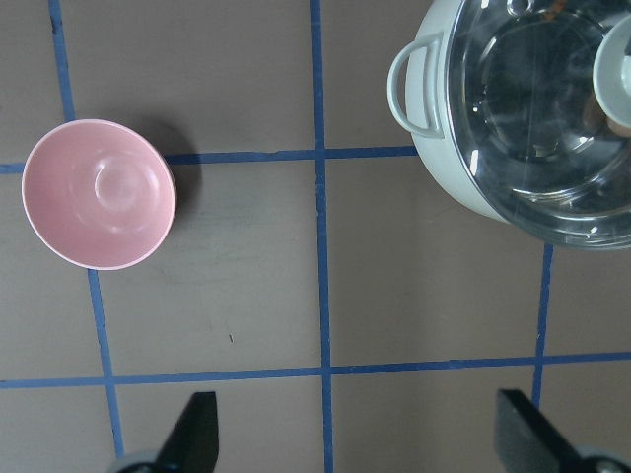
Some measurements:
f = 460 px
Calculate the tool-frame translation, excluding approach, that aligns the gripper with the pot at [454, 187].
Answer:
right: 102mm, then up: 76mm
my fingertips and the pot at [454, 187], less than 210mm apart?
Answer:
no
